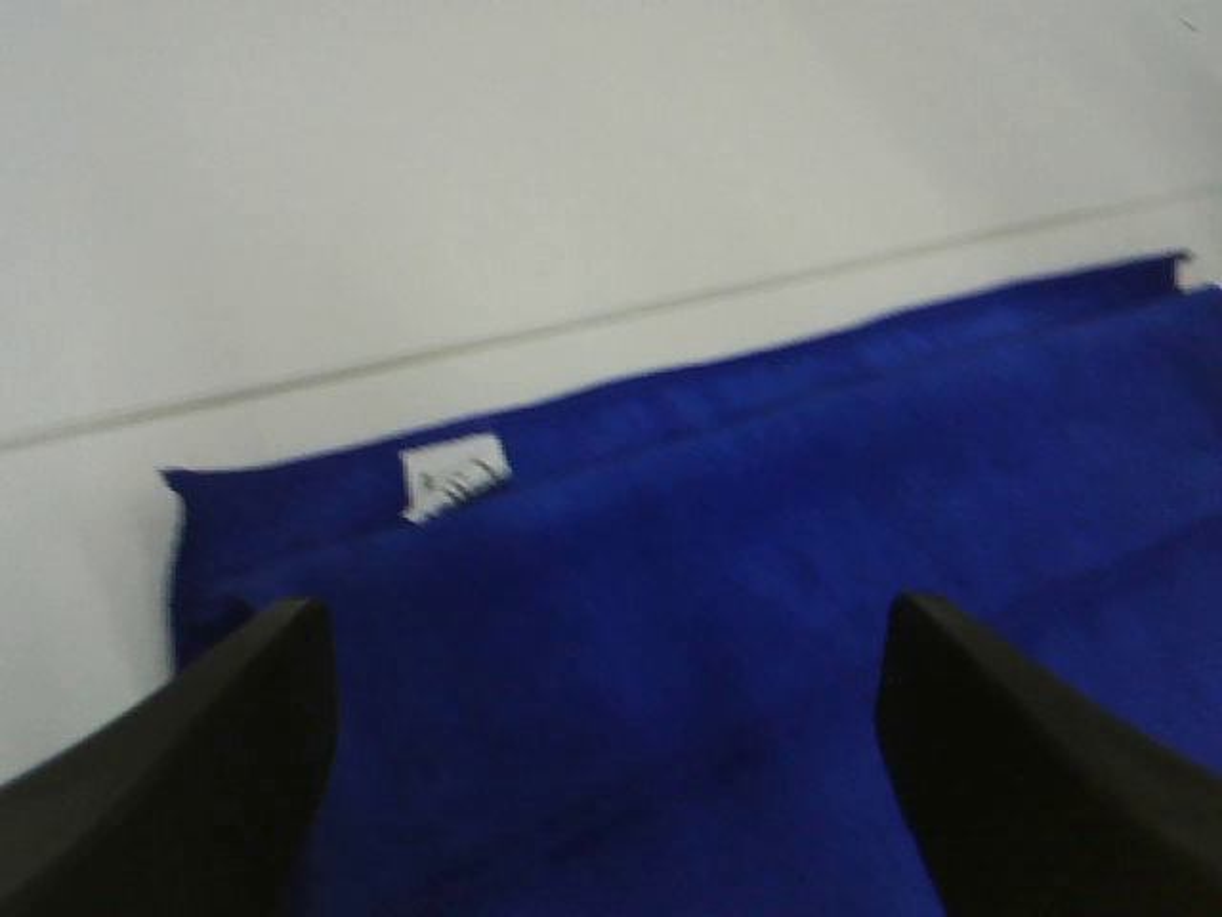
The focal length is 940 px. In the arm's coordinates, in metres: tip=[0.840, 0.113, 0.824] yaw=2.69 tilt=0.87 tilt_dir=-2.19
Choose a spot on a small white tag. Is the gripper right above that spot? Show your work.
Small white tag: pixel (447, 472)
Going straight down, the gripper lands at: (503, 770)
Error right in the picture: about -0.017 m
Error up in the picture: about 0.073 m
Picture right, in the arm's axes = (cos(yaw), sin(yaw)) = (cos(2.69), sin(2.69)) = (-0.900, 0.436)
Picture up, in the arm's axes = (-sin(yaw), cos(yaw)) = (-0.436, -0.900)
Move = error right * picture right + error up * picture up = -0.017 * (-0.900, 0.436) + 0.073 * (-0.436, -0.900) = (-0.017, -0.073) m
Goal = tip + move = (0.840, 0.113) + (-0.017, -0.073) = (0.823, 0.040) m
Length of the move = sqrt((-0.017)^2 + (-0.073)^2) = 0.075 m
Lined up (within 0.02 m)? 0.075 >= 0.02, so no
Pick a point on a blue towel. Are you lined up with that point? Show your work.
Blue towel: pixel (608, 669)
Going straight down, the gripper lands at: (503, 770)
Error right in the picture: about 0.024 m
Error up in the picture: about 0.023 m
Picture right, in the arm's axes = (cos(yaw), sin(yaw)) = (cos(2.69), sin(2.69)) = (-0.900, 0.436)
Picture up, in the arm's axes = (-sin(yaw), cos(yaw)) = (-0.436, -0.900)
Move = error right * picture right + error up * picture up = 0.024 * (-0.900, 0.436) + 0.023 * (-0.436, -0.900) = (-0.032, -0.010) m
Goal = tip + move = (0.840, 0.113) + (-0.032, -0.010) = (0.808, 0.103) m
Length of the move = sqrt((-0.032)^2 + (-0.010)^2) = 0.034 m
Lined up (within 0.02 m)? 0.034 >= 0.02, so no
